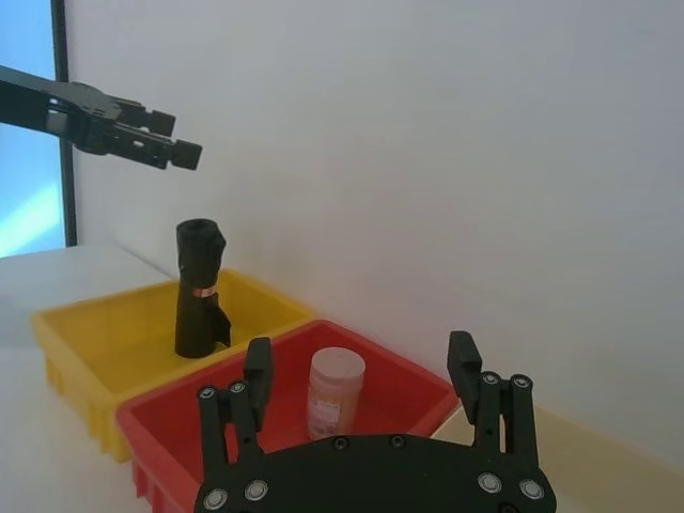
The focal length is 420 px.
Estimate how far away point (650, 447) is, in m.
0.334
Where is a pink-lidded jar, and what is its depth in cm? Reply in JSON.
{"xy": [336, 378], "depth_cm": 36.5}
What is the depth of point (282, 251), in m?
0.543
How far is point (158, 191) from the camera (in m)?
0.672
